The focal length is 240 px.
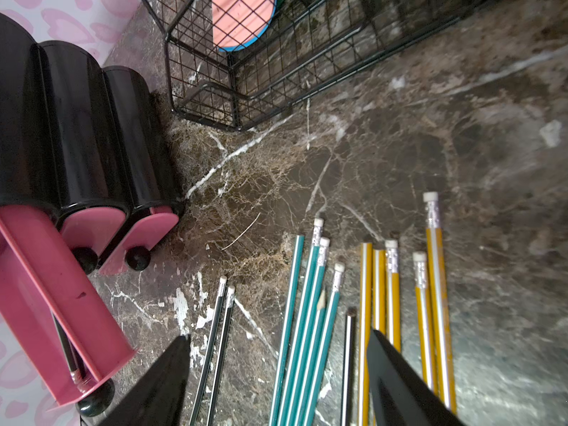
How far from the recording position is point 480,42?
0.138m

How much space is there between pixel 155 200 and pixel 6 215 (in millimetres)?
112

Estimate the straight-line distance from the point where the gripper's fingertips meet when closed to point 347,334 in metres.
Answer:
0.098

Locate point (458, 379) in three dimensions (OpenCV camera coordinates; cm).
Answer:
(9.9, 8.9, 14.6)

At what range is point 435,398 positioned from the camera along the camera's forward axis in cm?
6.9

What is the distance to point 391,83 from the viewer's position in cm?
16.2

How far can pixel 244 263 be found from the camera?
0.237 meters

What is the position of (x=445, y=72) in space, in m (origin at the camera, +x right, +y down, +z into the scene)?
(0.092, -0.076, 0.147)

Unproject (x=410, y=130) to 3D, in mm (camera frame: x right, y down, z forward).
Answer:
(78, -48, 156)

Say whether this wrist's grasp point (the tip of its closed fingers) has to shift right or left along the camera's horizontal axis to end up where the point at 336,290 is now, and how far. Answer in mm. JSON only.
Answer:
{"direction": "right", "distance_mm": 41}

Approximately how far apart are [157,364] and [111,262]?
0.294m

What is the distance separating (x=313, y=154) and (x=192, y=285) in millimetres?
210

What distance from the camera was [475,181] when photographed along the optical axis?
0.140m

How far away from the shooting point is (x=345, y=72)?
0.560 ft

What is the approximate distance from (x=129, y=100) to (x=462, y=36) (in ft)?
1.073

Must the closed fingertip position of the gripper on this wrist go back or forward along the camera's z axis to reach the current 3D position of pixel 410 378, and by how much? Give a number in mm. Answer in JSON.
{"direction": "back", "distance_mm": 20}

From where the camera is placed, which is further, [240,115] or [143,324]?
[143,324]

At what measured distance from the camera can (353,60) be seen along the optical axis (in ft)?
0.573

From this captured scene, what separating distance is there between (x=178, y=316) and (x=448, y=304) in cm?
29.4

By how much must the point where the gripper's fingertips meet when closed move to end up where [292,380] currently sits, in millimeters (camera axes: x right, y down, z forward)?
(9, 81, 108)

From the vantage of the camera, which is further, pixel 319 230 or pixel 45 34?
pixel 45 34

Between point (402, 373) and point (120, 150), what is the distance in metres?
0.304

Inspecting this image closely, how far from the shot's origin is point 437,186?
0.149m

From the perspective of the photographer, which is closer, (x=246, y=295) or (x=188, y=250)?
(x=246, y=295)

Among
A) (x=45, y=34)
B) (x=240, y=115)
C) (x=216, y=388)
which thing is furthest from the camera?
(x=45, y=34)

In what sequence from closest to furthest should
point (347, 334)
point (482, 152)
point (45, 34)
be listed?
point (482, 152)
point (347, 334)
point (45, 34)

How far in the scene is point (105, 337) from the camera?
0.561 feet
